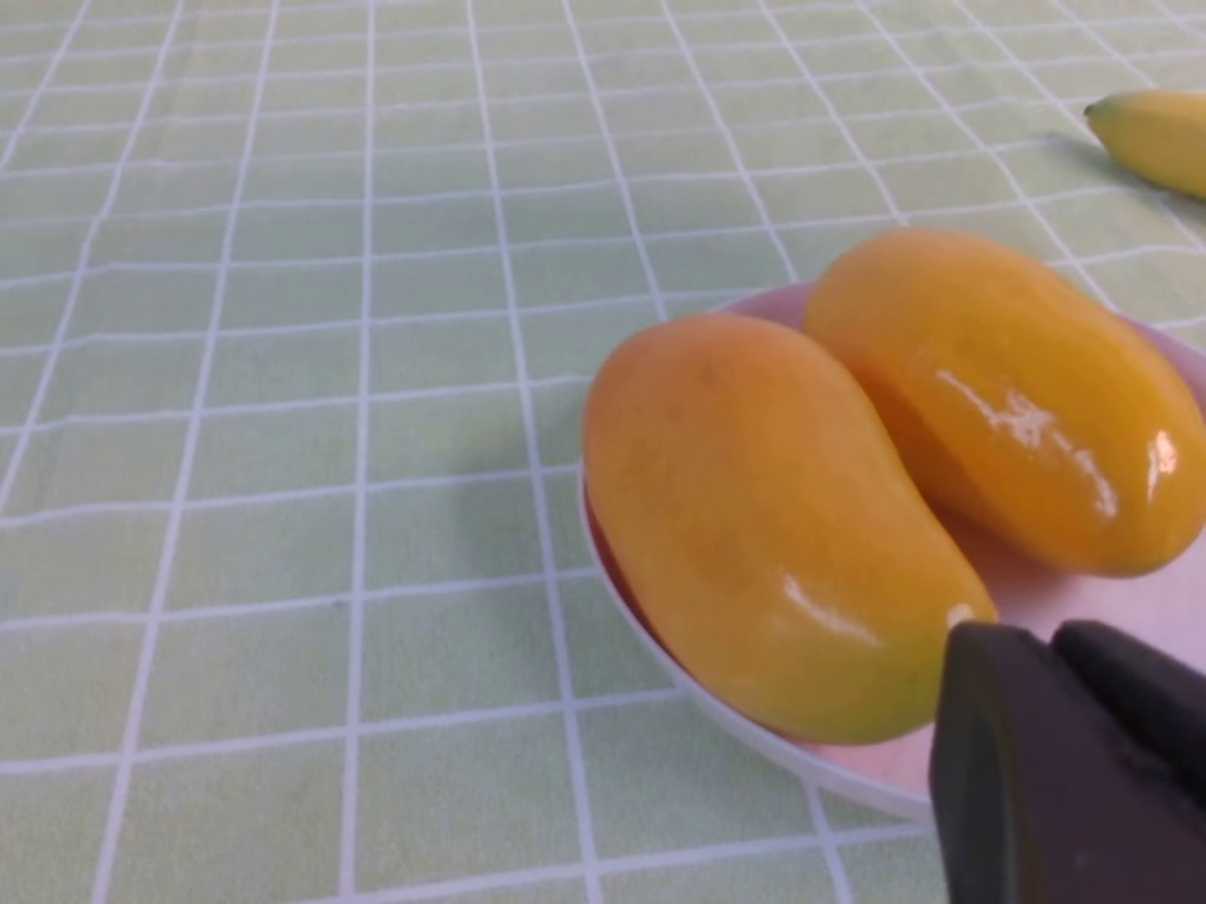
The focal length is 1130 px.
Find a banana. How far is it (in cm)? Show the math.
Location: (1159, 138)
Opposite edges: (1144, 91), (1144, 179)
Span in the image = 179 - 91 = 88 px
True span: about 3.3 cm
Distance = focal length * true span / span in the image = 1130 * 3.3 / 88 = 42.4 cm
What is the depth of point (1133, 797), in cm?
7.8
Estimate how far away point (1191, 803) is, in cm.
7.7
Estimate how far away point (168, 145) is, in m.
0.46
